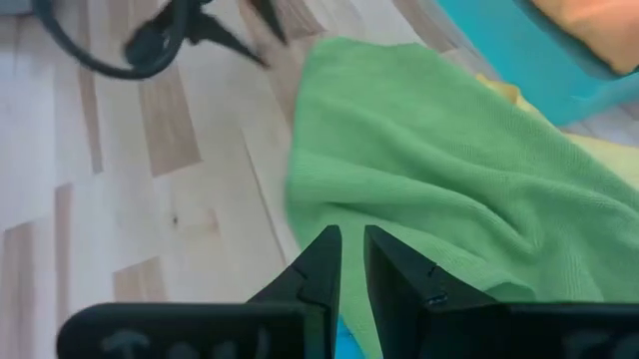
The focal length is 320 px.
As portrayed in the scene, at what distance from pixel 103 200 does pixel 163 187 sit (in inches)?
2.12

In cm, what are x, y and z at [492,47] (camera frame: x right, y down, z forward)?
(18.0, -14.0, 33.7)

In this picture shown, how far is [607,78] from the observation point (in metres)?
0.32

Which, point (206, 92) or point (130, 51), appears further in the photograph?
point (206, 92)

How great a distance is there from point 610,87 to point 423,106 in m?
0.14

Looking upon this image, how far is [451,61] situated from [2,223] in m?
0.45

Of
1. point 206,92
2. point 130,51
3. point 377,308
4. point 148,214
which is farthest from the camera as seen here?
point 206,92

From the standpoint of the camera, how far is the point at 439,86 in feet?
1.01

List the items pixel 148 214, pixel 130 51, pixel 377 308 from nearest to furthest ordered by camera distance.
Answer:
pixel 377 308 < pixel 130 51 < pixel 148 214

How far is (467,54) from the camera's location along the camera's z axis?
34.7 centimetres

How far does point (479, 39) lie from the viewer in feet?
1.14

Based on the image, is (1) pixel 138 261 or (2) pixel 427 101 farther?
(2) pixel 427 101

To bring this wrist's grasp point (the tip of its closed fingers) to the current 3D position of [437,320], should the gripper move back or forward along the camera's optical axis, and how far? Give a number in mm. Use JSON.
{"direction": "back", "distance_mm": 55}

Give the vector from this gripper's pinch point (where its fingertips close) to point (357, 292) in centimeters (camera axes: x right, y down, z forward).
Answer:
(1.7, 6.3, 12.8)

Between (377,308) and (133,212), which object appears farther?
(133,212)

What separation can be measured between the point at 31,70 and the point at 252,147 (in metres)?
0.29

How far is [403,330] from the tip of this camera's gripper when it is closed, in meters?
0.04

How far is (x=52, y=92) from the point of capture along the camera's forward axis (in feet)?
1.15

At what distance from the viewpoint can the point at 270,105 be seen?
1.074 ft

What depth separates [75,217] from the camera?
280 mm

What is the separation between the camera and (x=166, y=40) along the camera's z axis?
238 mm

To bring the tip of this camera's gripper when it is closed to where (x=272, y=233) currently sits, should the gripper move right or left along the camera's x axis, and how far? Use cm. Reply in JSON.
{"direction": "left", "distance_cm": 5.0}

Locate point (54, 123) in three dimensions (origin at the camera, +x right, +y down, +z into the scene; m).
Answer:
(-0.274, -0.060, 0.330)

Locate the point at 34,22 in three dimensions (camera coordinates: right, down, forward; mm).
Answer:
(-360, -200, 405)

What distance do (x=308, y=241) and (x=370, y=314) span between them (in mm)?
72

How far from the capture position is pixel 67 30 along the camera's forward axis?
39.5 centimetres

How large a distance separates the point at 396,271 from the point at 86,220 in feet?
0.99
